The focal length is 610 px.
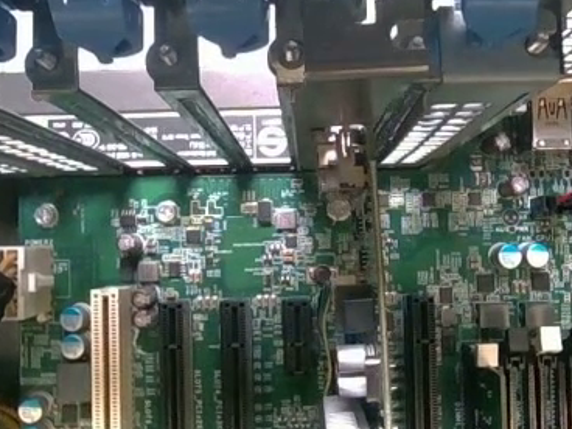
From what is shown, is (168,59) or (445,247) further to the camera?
(445,247)

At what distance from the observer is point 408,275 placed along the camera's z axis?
0.683 ft

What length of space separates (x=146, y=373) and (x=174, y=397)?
0.013 metres

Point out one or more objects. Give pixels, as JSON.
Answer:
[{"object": "gpu", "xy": [356, 353]}]

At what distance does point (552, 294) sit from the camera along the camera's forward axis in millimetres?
206

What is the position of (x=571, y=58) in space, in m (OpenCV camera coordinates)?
(0.075, -0.041, 0.158)

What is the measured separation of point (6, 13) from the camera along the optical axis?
97mm

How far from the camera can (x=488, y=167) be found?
8.23 inches

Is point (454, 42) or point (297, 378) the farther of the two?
point (297, 378)

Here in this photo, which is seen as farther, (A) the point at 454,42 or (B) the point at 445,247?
(B) the point at 445,247

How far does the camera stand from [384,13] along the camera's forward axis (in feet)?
0.329

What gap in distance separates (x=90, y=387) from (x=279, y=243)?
7.9 centimetres

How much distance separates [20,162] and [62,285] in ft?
0.171

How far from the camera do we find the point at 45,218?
0.696ft

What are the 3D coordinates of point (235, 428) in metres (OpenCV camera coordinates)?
(-0.017, 0.072, 0.206)

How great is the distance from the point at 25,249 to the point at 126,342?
0.144 feet

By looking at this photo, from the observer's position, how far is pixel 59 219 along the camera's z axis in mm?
213

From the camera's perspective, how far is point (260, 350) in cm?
20.9
